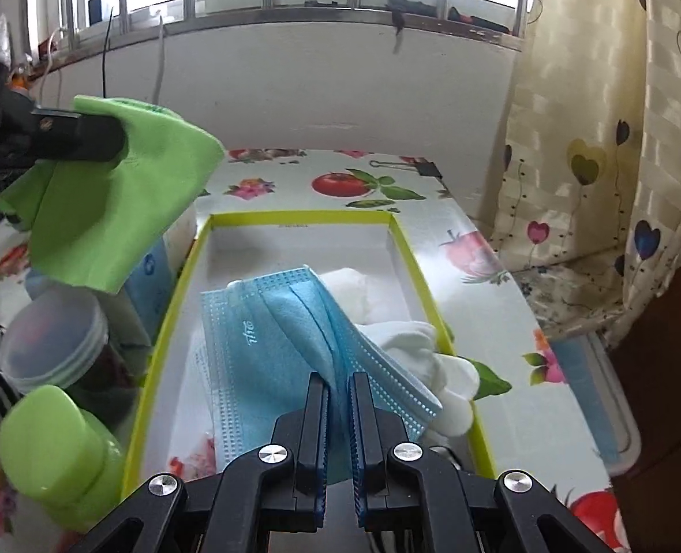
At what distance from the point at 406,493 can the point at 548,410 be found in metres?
0.157

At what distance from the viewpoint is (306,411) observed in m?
0.095

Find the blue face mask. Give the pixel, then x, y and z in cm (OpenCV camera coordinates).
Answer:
(278, 344), at (-2.2, 2.4, 12.4)

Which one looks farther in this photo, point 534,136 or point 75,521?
point 534,136

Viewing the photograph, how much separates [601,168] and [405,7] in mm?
402

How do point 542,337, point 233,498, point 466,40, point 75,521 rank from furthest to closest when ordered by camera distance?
point 466,40, point 542,337, point 75,521, point 233,498

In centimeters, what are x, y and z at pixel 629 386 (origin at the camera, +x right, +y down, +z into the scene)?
(64.7, 23.3, 56.7)

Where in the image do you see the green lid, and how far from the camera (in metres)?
(45, 440), 0.090 metres

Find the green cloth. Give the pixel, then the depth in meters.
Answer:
(117, 207), 0.112 meters

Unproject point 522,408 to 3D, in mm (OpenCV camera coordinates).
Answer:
(108, 77, 180)

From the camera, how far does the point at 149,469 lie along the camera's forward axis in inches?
5.00

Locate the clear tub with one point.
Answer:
[53,340]

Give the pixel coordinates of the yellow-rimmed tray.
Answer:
[436, 318]

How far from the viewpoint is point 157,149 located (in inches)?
4.73

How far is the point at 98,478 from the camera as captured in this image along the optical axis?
0.321 feet

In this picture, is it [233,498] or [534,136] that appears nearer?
[233,498]

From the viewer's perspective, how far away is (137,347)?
20.1cm

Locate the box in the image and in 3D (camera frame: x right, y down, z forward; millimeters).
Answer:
(299, 218), at (-33, -47, 281)

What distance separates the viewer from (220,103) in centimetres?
53.9

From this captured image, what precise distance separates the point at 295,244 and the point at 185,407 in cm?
16.1

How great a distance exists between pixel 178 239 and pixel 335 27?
0.443 m

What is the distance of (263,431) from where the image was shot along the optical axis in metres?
0.108

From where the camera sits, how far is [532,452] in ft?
0.517
